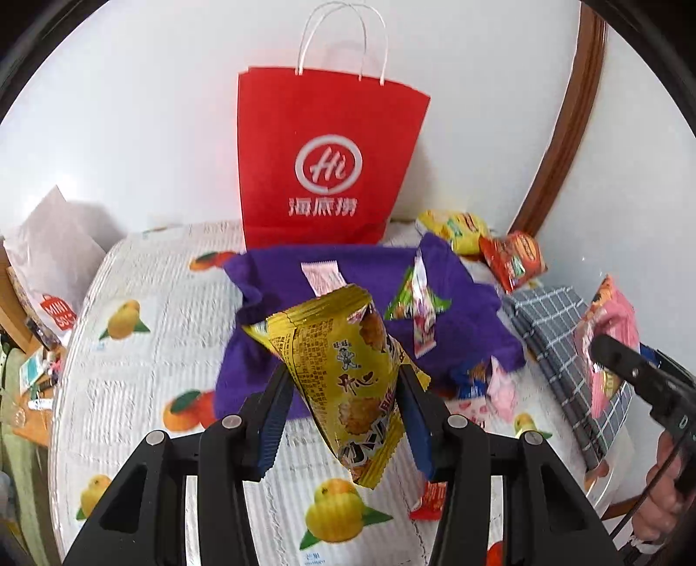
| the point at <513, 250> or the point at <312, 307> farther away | point at <513, 250> |
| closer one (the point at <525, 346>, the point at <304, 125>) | point at <304, 125> |
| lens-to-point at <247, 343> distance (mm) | 248 |
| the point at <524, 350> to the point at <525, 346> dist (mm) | 8 |
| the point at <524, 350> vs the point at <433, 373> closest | point at <433, 373> |
